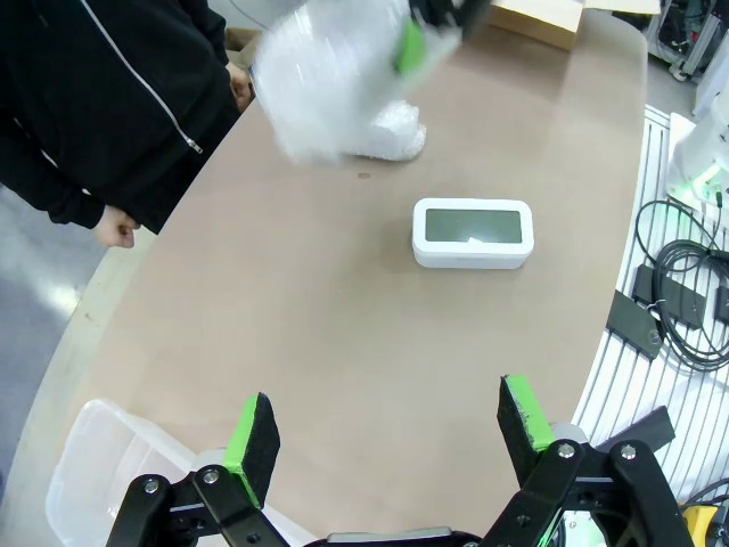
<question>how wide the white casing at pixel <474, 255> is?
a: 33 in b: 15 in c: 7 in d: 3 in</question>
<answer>d</answer>
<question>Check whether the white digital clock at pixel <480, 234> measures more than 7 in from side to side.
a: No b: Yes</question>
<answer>a</answer>
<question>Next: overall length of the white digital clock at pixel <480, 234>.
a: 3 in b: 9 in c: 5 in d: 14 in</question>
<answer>c</answer>
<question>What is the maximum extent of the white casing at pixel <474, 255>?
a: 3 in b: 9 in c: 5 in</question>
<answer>c</answer>
